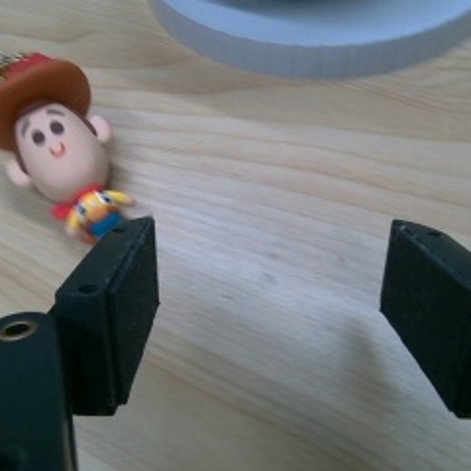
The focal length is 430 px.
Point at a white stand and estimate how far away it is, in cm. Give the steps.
Location: (287, 38)
Endpoints: (179, 39), (460, 39)
Span in the image = 460 − 179 = 281 px
Physical span ≈ 11.6 cm
Distance from the camera = focal length × physical span / span in the image = 430 × 11.6 / 281 = 17.8 cm
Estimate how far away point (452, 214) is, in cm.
13.6
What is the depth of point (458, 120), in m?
0.155
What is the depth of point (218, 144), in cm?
15.6
